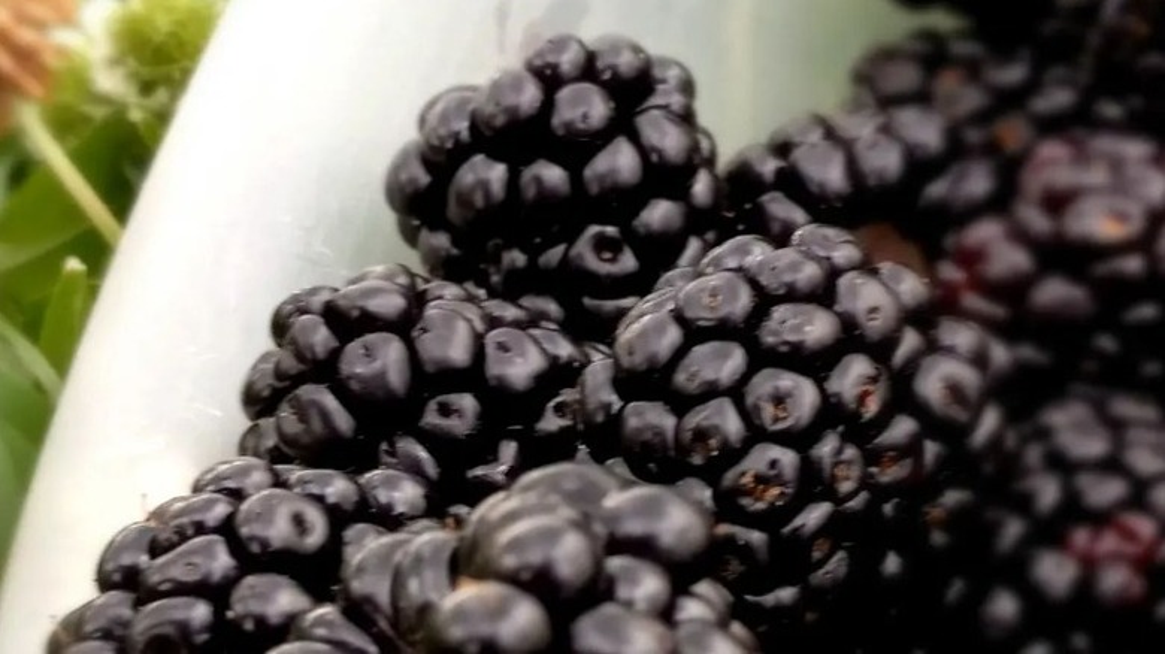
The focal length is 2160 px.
The width of the ripe blackberry at column 807, row 429 is 21 millimeters.
From where the picture was taken, the ripe blackberry at column 807, row 429 is about 146 millimeters away.
